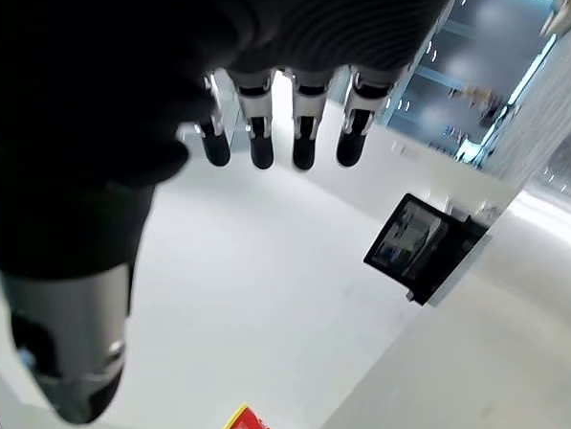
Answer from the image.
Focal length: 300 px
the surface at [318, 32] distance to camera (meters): 0.077
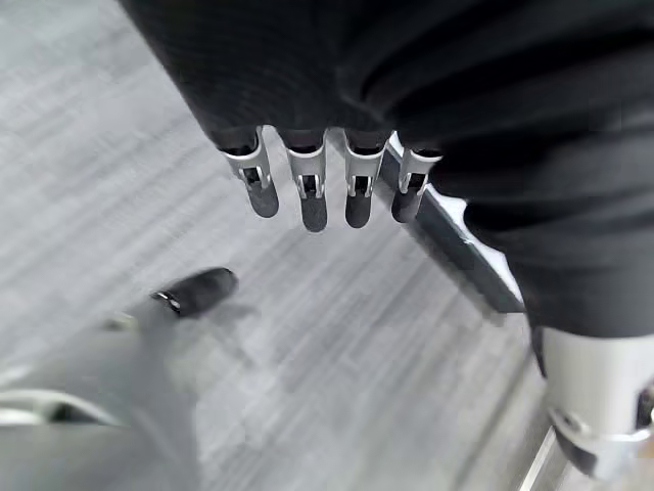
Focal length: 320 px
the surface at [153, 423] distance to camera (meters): 0.251
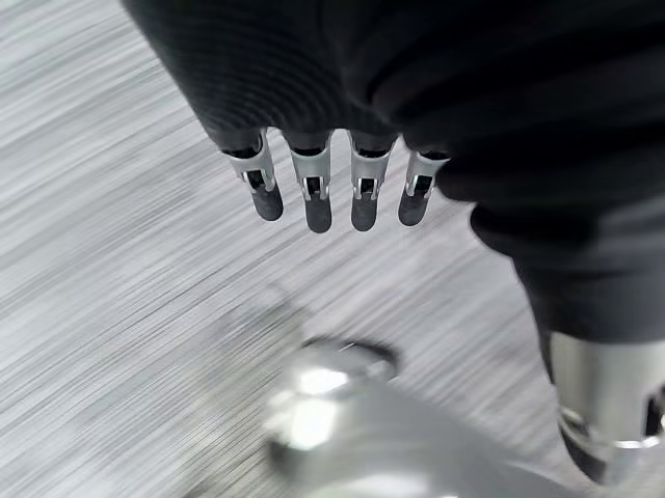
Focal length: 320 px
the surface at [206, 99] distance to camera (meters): 0.078
